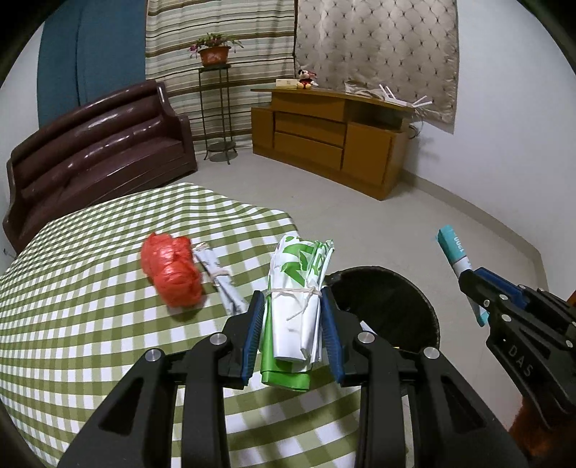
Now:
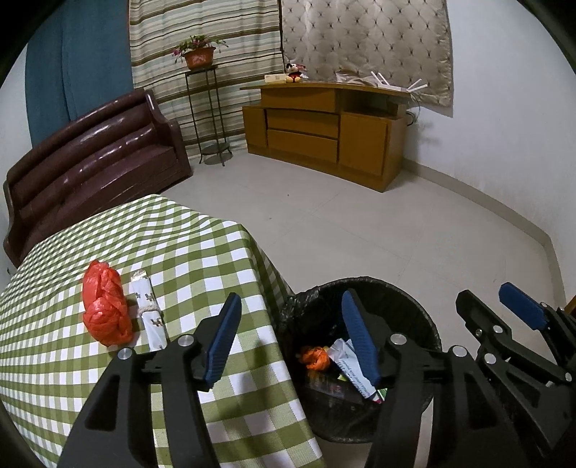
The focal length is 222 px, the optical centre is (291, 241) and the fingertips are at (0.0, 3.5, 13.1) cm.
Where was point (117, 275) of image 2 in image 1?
[189, 243]
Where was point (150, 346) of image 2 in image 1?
[224, 305]
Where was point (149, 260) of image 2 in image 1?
[207, 236]
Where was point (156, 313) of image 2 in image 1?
[228, 277]
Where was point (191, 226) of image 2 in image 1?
[237, 212]
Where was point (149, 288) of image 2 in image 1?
[215, 258]
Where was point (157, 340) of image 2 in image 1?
[232, 300]
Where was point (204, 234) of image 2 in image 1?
[256, 218]
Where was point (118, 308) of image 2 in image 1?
[194, 271]
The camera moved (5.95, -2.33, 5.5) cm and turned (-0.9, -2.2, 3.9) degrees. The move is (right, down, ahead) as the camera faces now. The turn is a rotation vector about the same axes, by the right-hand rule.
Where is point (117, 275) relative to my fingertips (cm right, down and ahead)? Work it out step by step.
Match in image 1: (189, 243)
Lens distortion: too large to triangulate
Estimated depth ≈ 14.3 cm
Right of the camera ≈ -14.7 cm
Down from the camera ≈ 2.8 cm
Offset = (right, down, depth) - fingertips = (-14.7, 2.8, 14.3) - (0.0, 3.5, 13.1) = (-14.7, -0.7, 1.2) cm
Is that point where the fingertips would close? no
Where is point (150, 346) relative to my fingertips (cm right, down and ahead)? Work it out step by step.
Match in image 1: (224, 305)
Lens distortion: too large to triangulate
Estimated depth ≈ 11.8 cm
Right of the camera ≈ -9.8 cm
Down from the camera ≈ 7.3 cm
Offset = (right, down, depth) - fingertips = (-9.8, 7.3, 11.8) - (0.0, 3.5, 13.1) = (-9.8, 3.8, -1.3) cm
Is that point where the fingertips would close? no
